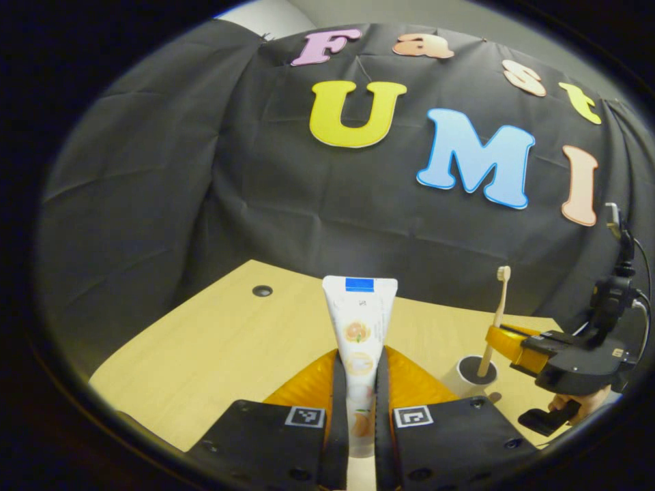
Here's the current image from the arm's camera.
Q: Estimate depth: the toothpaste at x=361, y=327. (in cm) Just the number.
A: 10.4
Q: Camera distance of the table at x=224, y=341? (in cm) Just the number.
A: 37.3
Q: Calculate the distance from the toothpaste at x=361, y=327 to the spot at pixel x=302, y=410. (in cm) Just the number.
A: 5.7
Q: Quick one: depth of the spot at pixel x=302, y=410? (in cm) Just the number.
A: 6.2
